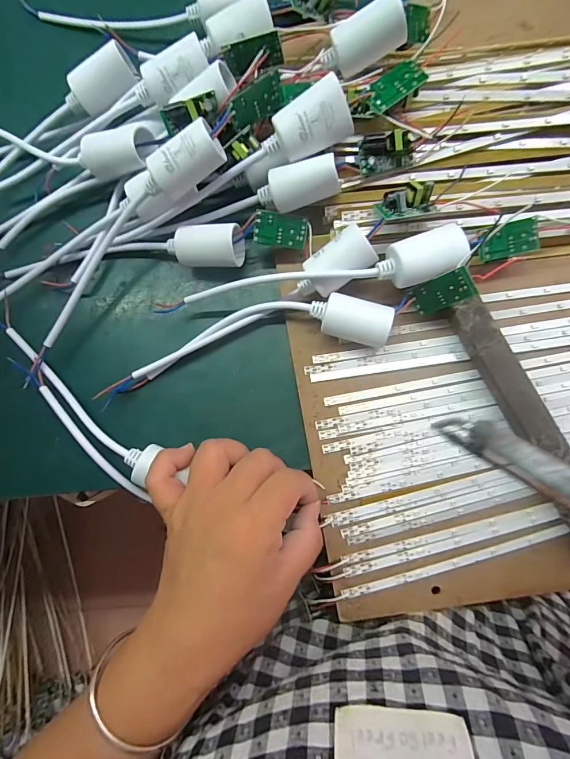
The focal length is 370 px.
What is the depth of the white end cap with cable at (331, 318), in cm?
25.5
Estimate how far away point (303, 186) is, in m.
0.229
